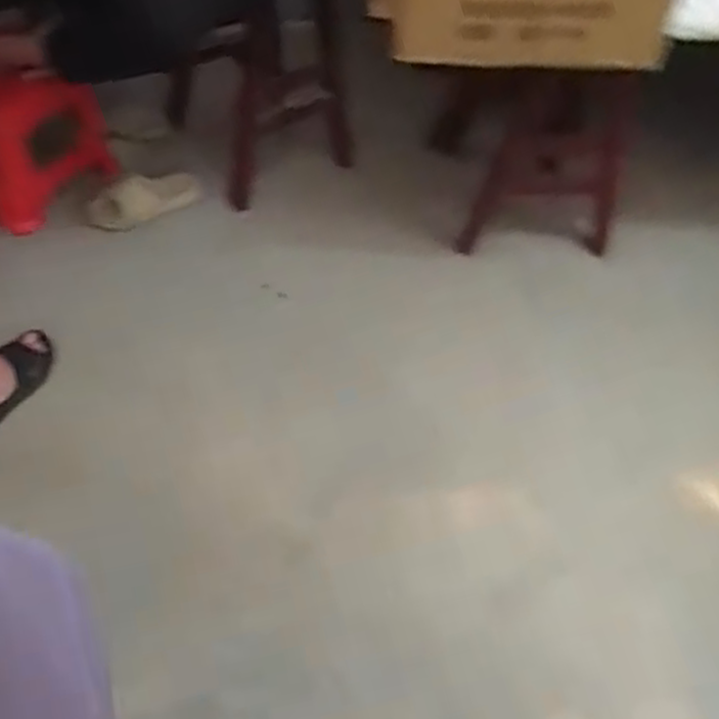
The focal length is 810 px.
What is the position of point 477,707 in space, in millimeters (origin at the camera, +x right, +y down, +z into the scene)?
(155, 470, 1132)

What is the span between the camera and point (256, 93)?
5.109 ft

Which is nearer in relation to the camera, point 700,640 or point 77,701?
point 77,701

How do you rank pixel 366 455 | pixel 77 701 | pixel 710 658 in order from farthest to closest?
1. pixel 366 455
2. pixel 710 658
3. pixel 77 701

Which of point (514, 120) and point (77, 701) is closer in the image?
point (77, 701)

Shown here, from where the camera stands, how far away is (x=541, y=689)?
1.13 m

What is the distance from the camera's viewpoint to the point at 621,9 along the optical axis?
1107mm

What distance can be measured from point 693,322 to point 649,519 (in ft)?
1.94

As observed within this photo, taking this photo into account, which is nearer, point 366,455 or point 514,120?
point 366,455

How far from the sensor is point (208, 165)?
1.66 m

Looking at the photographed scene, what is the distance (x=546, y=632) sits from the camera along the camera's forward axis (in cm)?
116.7

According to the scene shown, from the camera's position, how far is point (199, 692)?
3.797ft

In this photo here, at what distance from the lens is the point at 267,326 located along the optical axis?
153.0cm

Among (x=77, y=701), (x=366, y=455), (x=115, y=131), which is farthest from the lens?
(x=115, y=131)

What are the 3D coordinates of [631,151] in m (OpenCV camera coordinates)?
(0.539, -0.418, 1.696)

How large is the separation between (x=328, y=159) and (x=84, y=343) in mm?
612

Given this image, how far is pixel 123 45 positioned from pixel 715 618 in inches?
56.51

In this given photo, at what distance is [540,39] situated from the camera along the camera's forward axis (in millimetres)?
1167

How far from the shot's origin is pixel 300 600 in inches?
49.08

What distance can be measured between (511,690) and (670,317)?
2.776 feet

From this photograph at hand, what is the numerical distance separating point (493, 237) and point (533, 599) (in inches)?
30.64

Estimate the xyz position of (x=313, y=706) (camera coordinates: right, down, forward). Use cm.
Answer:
(-6.8, 48.9, 115.3)

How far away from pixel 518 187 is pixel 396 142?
0.40 meters
